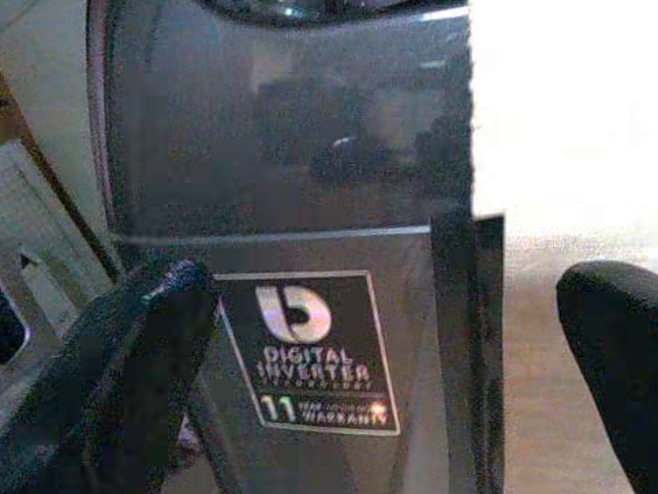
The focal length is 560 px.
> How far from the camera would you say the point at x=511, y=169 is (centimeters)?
11.9
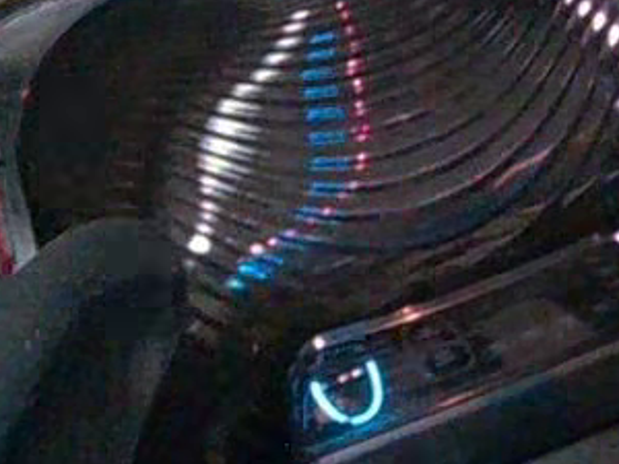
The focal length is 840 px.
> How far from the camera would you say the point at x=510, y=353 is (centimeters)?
52.7
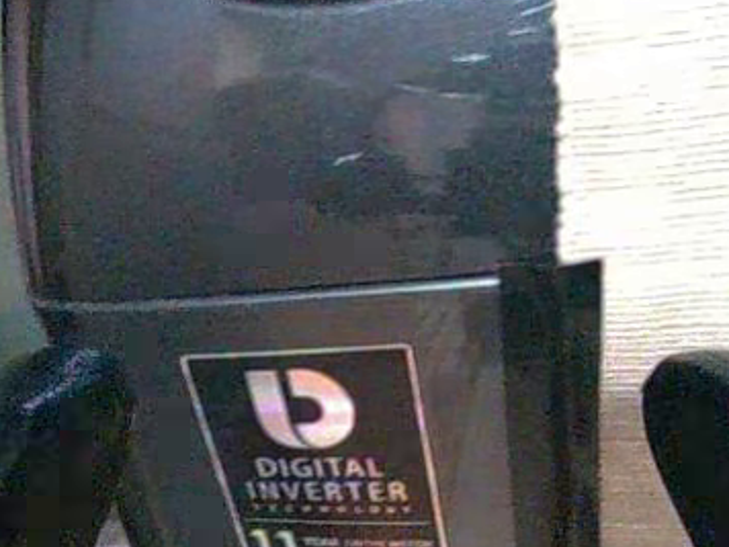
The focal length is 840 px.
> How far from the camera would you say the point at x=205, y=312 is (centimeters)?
17.3
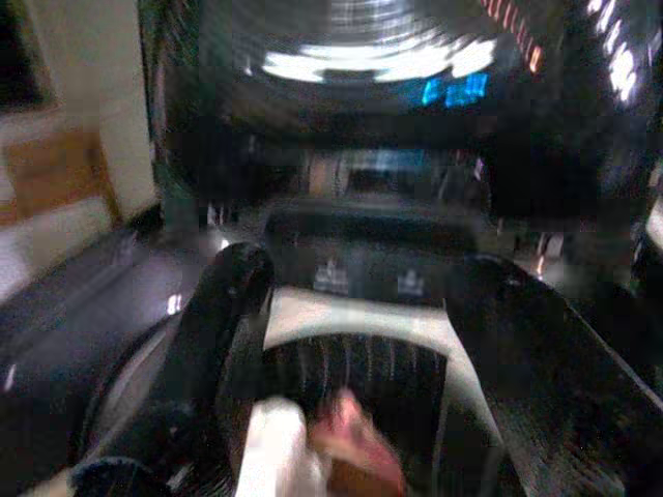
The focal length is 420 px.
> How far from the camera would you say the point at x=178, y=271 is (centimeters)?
47.0
